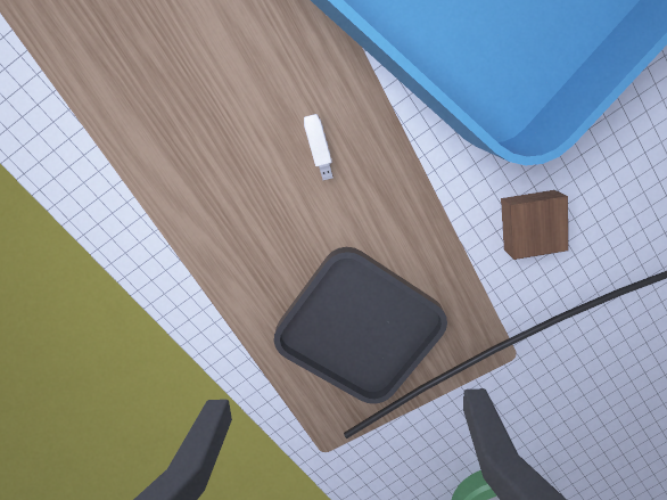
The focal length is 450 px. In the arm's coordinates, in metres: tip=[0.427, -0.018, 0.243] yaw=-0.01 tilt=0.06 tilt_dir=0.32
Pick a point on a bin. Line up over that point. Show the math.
Bin: pixel (515, 2)
Going straight down, the gripper lands at: (340, 212)
Offset right in the picture ≈ 0.135 m
Offset up in the picture ≈ 0.151 m
Picture right, in the arm's axes = (cos(yaw), sin(yaw)) = (cos(-0.01), sin(-0.01)) = (1.000, -0.010)
Picture up, in the arm's axes = (-sin(yaw), cos(yaw)) = (0.010, 1.000)
Move = offset right * picture right + offset up * picture up = 0.135 * (1.000, -0.010) + 0.151 * (0.010, 1.000) = (0.137, 0.150) m
Target = tip + move = (0.427, -0.018) + (0.137, 0.150) = (0.564, 0.132) m
Distance to move = sqrt(0.137^2 + 0.150^2) = 0.203 m
Lined up already (within 0.02 m)? 0.203 >= 0.02, so no
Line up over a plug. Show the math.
Plug: pixel (319, 145)
Going straight down, the gripper lands at: (340, 212)
Offset right in the picture ≈ -0.013 m
Offset up in the picture ≈ 0.057 m
Picture right, in the arm's axes = (cos(yaw), sin(yaw)) = (cos(-0.01), sin(-0.01)) = (1.000, -0.010)
Picture up, in the arm's axes = (-sin(yaw), cos(yaw)) = (0.010, 1.000)
Move = offset right * picture right + offset up * picture up = -0.013 * (1.000, -0.010) + 0.057 * (0.010, 1.000) = (-0.012, 0.057) m
Target = tip + move = (0.427, -0.018) + (-0.012, 0.057) = (0.415, 0.039) m
Distance to move = sqrt((-0.012)^2 + 0.057^2) = 0.058 m
Lined up already (within 0.02 m)? 0.058 >= 0.02, so no
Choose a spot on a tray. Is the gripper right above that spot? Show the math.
Tray: pixel (360, 326)
Going straight down, the gripper lands at: (340, 212)
Offset right in the picture ≈ 0.011 m
Offset up in the picture ≈ -0.103 m
Picture right, in the arm's axes = (cos(yaw), sin(yaw)) = (cos(-0.01), sin(-0.01)) = (1.000, -0.010)
Picture up, in the arm's axes = (-sin(yaw), cos(yaw)) = (0.010, 1.000)
Move = offset right * picture right + offset up * picture up = 0.011 * (1.000, -0.010) + (-0.103) * (0.010, 1.000) = (0.010, -0.103) m
Target = tip + move = (0.427, -0.018) + (0.010, -0.103) = (0.437, -0.121) m
Distance to move = sqrt(0.010^2 + (-0.103)^2) = 0.103 m
Lined up (within 0.02 m)? 0.103 >= 0.02, so no
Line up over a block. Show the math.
Block: pixel (535, 224)
Going straight down, the gripper lands at: (340, 212)
Offset right in the picture ≈ 0.152 m
Offset up in the picture ≈ -0.012 m
Picture right, in the arm's axes = (cos(yaw), sin(yaw)) = (cos(-0.01), sin(-0.01)) = (1.000, -0.010)
Picture up, in the arm's axes = (-sin(yaw), cos(yaw)) = (0.010, 1.000)
Move = offset right * picture right + offset up * picture up = 0.152 * (1.000, -0.010) + (-0.012) * (0.010, 1.000) = (0.152, -0.014) m
Target = tip + move = (0.427, -0.018) + (0.152, -0.014) = (0.579, -0.032) m
Distance to move = sqrt(0.152^2 + (-0.014)^2) = 0.153 m
Lined up already (within 0.02 m)? 0.153 >= 0.02, so no
